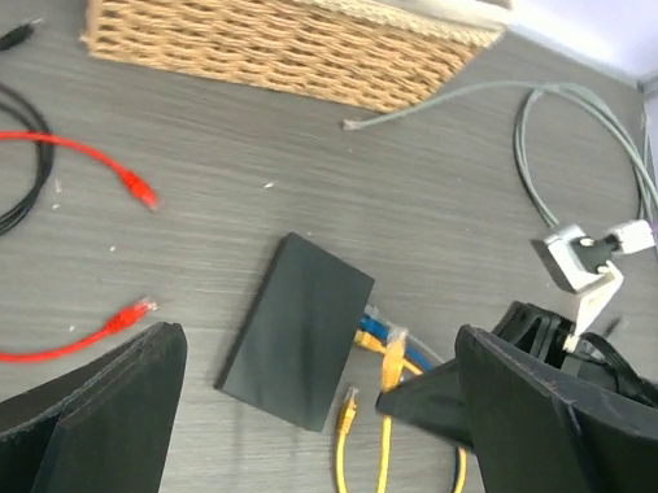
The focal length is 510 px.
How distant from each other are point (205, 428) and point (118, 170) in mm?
233

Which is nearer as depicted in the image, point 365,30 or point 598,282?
point 598,282

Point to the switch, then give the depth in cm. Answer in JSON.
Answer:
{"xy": [299, 328], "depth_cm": 45.7}

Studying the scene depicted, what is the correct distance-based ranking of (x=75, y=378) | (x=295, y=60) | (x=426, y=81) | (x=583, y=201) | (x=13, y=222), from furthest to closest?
1. (x=583, y=201)
2. (x=426, y=81)
3. (x=295, y=60)
4. (x=13, y=222)
5. (x=75, y=378)

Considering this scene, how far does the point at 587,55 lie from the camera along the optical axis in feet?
2.714

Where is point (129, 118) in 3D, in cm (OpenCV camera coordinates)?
(-18.0, -11.5, 46.3)

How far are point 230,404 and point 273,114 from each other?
290 millimetres

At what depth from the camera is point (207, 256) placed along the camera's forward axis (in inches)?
18.20

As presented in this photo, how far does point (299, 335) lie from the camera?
1.492ft

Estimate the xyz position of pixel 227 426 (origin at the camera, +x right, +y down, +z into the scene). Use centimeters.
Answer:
(-8.7, 15.5, 43.2)

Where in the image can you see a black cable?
[7,223]

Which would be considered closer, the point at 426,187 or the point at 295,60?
the point at 295,60

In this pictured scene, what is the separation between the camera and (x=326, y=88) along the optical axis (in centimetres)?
54.7

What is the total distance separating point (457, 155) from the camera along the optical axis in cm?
63.7

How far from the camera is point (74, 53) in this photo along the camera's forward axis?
456 millimetres

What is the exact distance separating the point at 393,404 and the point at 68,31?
42.2cm

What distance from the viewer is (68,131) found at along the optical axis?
43.6 centimetres

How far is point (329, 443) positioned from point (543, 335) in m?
0.246

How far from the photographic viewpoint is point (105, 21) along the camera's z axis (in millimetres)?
425

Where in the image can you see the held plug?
(395, 349)
